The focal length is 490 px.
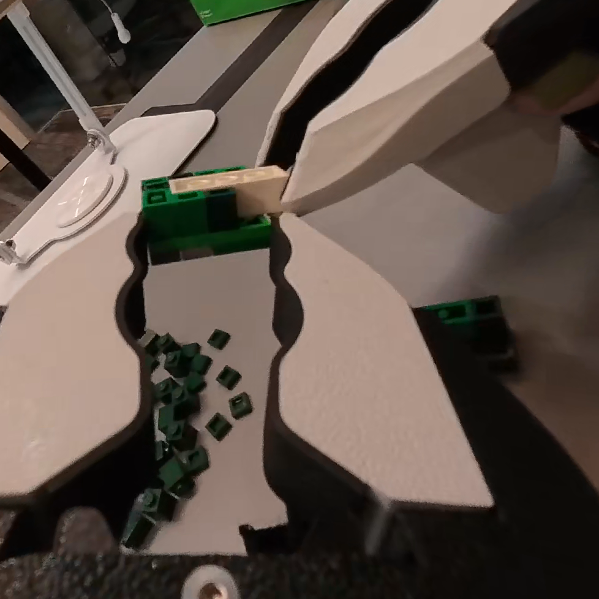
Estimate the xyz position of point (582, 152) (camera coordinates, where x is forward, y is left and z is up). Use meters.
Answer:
(0.206, -0.102, 0.058)

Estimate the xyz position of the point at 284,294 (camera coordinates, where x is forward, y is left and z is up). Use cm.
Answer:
(10.1, 0.4, 0.2)

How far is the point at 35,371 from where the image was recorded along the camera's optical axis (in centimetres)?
7.4

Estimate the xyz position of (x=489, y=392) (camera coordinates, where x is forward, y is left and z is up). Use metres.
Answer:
(0.086, -0.028, -0.014)

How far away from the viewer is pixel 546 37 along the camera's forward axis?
0.102 meters

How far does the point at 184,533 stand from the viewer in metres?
0.177

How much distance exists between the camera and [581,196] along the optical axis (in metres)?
0.195

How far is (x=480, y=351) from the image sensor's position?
0.169 meters

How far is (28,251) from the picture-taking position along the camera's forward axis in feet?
1.211

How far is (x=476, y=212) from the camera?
0.210 m

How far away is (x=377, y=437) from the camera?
7.5 centimetres

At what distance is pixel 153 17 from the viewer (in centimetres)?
273.3
